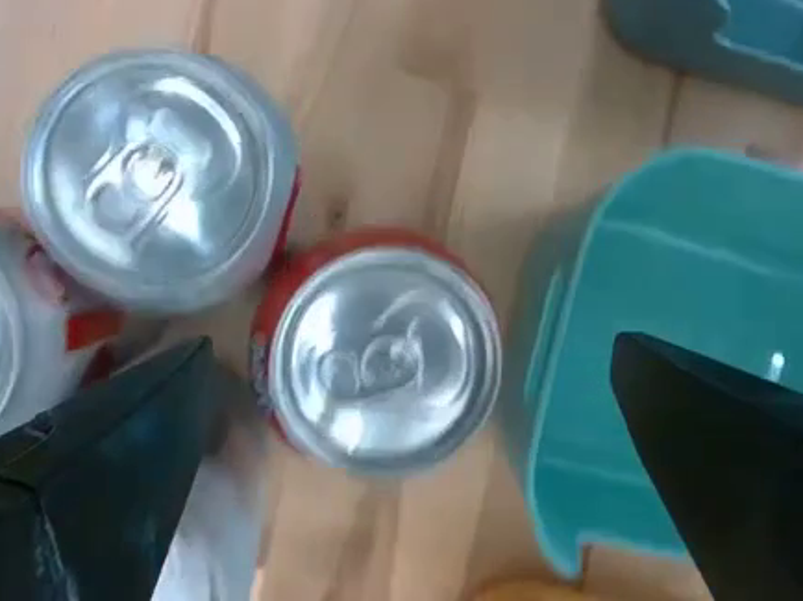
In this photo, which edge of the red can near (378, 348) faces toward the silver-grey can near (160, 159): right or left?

Left

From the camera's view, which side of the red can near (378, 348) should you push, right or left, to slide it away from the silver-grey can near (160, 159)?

Left

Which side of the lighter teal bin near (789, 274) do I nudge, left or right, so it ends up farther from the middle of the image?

Left

